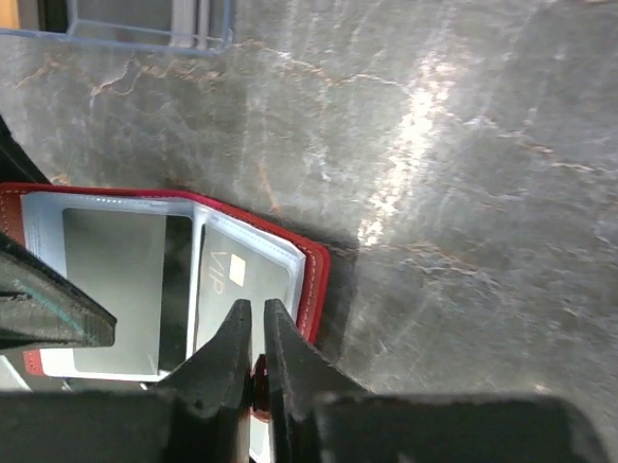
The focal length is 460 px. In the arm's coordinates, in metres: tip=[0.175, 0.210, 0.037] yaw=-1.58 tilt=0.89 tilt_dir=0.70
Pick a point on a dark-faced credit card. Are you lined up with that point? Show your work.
Dark-faced credit card: pixel (239, 274)
Where the gripper would land if lowered vertically: (294, 293)
Gap right in the picture ≈ -0.030 m
Gap up in the picture ≈ 0.000 m
Picture right, in the arm's axes = (cos(yaw), sin(yaw)) = (cos(-1.58), sin(-1.58)) = (-0.009, -1.000)
Picture up, in the arm's axes = (-sin(yaw), cos(yaw)) = (1.000, -0.009)
Move = gap right × picture right + gap up × picture up = -0.030 × (-0.009, -1.000) + 0.000 × (1.000, -0.009) = (0.000, 0.030) m
New position = tip + move = (0.175, 0.210) + (0.000, 0.030) = (0.175, 0.240) m
Distance to move = √(0.000² + 0.030²) = 0.030 m
Lined up (within 0.02 m)? 0.030 ≥ 0.02, so no
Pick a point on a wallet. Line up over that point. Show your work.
Wallet: pixel (168, 253)
Where the gripper would land if lowered vertically: (294, 293)
Gap right in the picture ≈ -0.067 m
Gap up in the picture ≈ 0.004 m
Picture right, in the arm's axes = (cos(yaw), sin(yaw)) = (cos(-1.58), sin(-1.58)) = (-0.009, -1.000)
Picture up, in the arm's axes = (-sin(yaw), cos(yaw)) = (1.000, -0.009)
Move = gap right × picture right + gap up × picture up = -0.067 × (-0.009, -1.000) + 0.004 × (1.000, -0.009) = (0.005, 0.067) m
New position = tip + move = (0.175, 0.210) + (0.005, 0.067) = (0.180, 0.277) m
Distance to move = √(0.005² + 0.067²) = 0.067 m
Lined up to begin with (within 0.02 m)? 0.067 ≥ 0.02, so no
